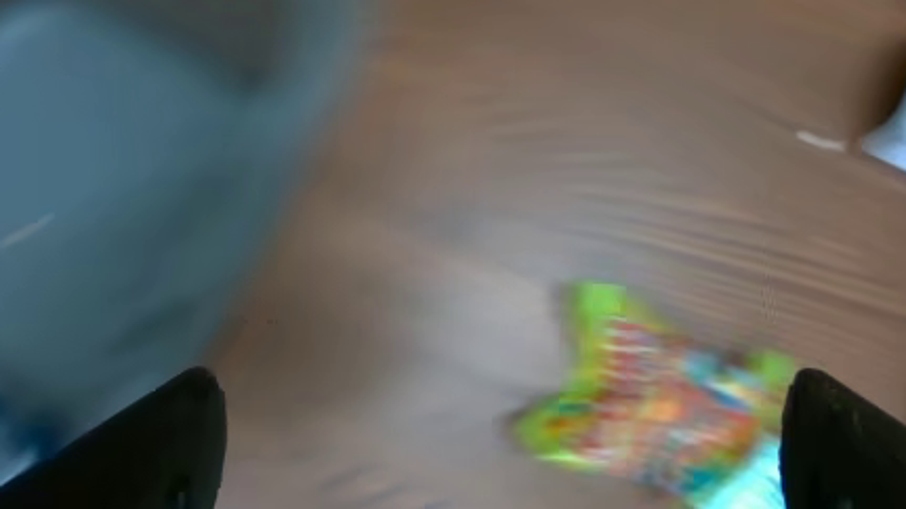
How far forward, along the gripper's axis, is the candy bag near column 663, row 413 from the tips of the jaws? Answer: 27.7 centimetres along the approach axis.
right shift needed to reach the candy bag near column 663, row 413? Answer: yep
